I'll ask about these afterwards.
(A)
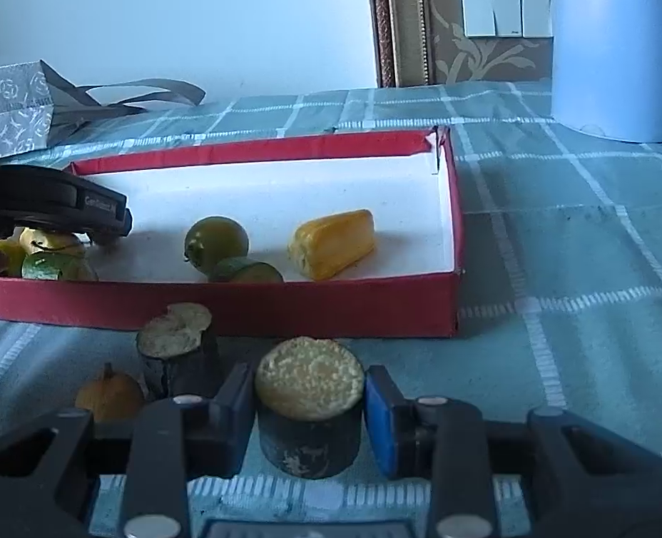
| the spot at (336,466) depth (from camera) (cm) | 13.2 |
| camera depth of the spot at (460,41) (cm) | 69.7 |
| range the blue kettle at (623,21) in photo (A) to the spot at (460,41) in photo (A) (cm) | 32.6 |
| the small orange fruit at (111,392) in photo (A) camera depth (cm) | 19.3 |
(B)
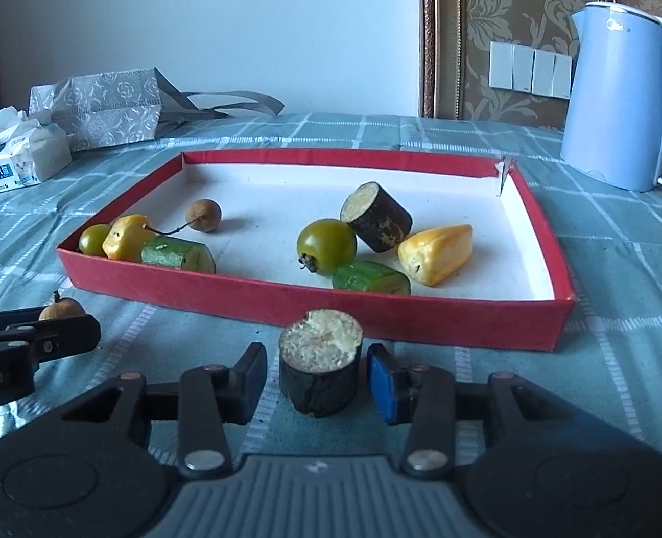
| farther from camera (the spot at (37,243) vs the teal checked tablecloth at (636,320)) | spot at (37,243) |
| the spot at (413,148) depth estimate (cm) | 43.7 |
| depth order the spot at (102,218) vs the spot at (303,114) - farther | spot at (303,114) |
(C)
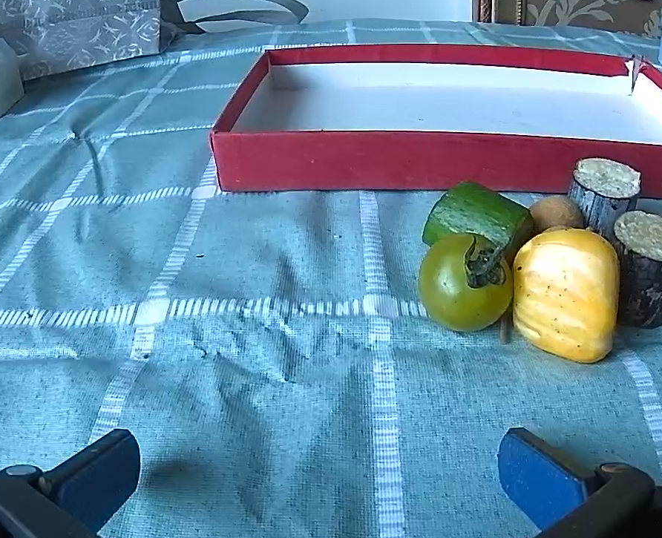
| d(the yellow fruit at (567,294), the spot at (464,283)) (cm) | 3.5 |
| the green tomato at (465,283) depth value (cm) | 17.9 |
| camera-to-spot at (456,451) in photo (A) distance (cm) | 7.8 |
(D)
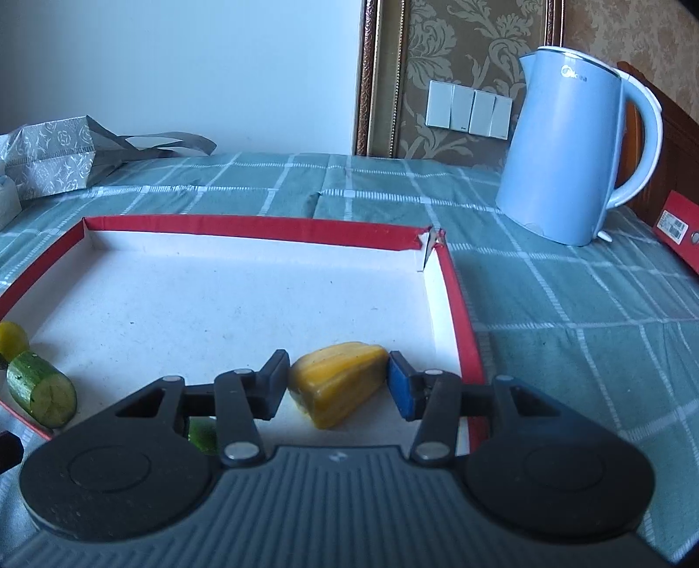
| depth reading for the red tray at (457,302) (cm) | 17.1 |
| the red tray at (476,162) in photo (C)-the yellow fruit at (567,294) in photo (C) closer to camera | yellow fruit |
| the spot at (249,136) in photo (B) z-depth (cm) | 50.6 |
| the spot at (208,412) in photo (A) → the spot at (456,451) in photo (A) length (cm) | 4.7 |
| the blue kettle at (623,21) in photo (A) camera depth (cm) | 39.9 |
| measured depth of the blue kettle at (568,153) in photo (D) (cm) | 27.8 |
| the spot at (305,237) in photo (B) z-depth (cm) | 22.0 |
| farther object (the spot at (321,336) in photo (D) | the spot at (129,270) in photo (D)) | spot at (129,270) in photo (D) |
